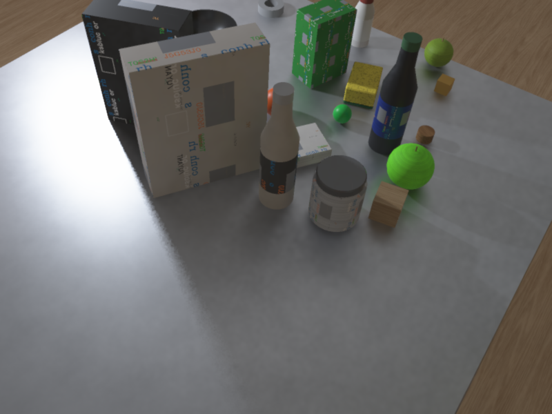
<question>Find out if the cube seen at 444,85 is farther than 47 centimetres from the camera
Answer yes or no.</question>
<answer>Yes</answer>
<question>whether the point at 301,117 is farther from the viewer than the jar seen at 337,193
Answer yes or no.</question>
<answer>Yes</answer>
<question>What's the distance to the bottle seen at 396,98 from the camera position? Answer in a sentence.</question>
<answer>From the viewpoint of this photo, the bottle seen at 396,98 is 91.8 centimetres away.</answer>
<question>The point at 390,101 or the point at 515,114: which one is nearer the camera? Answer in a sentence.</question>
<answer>In this photo, of the point at 390,101 and the point at 515,114, the one closer to the camera is the point at 390,101.</answer>
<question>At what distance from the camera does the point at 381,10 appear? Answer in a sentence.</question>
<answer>Seen from the camera, the point at 381,10 lies at a depth of 253.5 centimetres.</answer>
